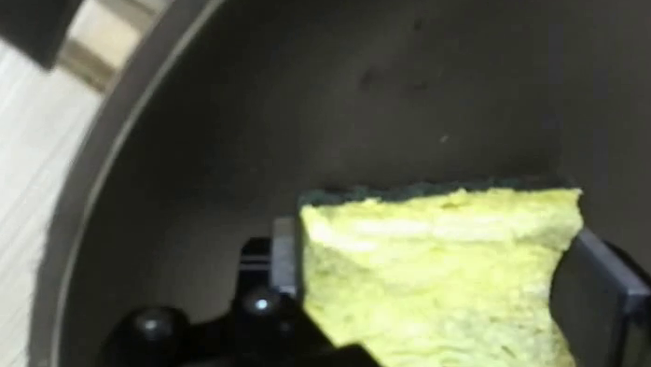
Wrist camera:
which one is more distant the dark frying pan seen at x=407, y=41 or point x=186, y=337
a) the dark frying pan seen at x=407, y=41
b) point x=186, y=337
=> a)
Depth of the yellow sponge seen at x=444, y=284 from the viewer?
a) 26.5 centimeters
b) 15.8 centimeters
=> b)
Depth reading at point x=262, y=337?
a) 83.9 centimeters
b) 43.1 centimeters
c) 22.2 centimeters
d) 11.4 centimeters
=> d)
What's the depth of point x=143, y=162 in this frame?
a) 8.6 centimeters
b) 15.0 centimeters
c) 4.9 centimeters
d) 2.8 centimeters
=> b)
